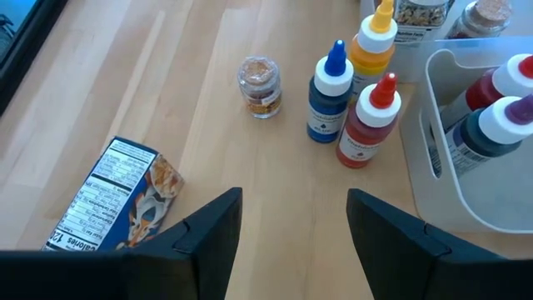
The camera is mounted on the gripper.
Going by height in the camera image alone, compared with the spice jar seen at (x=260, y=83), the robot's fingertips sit lower.
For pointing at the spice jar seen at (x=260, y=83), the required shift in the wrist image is up.
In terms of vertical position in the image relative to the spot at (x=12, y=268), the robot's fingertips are further up.
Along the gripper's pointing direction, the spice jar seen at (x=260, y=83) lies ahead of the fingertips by 15.4 cm.
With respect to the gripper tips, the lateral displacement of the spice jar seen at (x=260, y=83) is 1.9 cm left.
